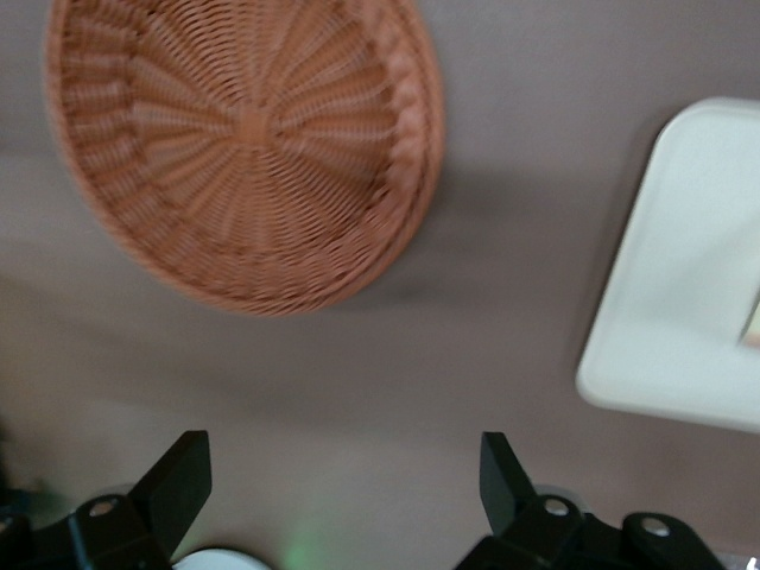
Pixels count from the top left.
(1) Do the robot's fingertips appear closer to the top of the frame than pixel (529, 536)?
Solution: Yes.
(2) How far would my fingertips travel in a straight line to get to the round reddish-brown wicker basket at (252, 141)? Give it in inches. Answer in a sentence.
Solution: The separation between the fingertips and the round reddish-brown wicker basket at (252, 141) measures 11.6 inches.
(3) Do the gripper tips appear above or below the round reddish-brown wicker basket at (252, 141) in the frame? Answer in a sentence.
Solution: In the frame, the gripper tips are below the round reddish-brown wicker basket at (252, 141).
